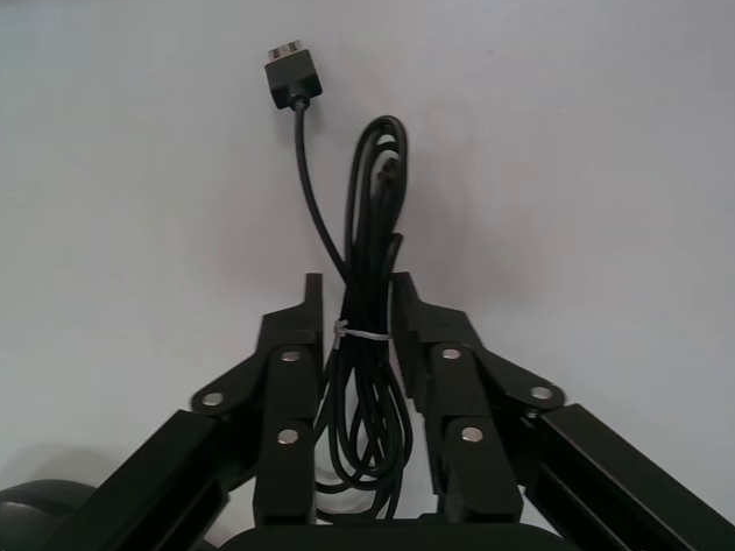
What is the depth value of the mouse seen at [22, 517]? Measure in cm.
Around 21.2 cm.
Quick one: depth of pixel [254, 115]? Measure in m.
Around 0.206 m.
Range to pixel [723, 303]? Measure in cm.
Around 20.8 cm.
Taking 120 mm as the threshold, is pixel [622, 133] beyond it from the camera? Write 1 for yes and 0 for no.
1
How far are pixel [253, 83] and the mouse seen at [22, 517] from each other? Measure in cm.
Around 21.6 cm.
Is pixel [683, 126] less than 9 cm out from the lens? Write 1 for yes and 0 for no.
0
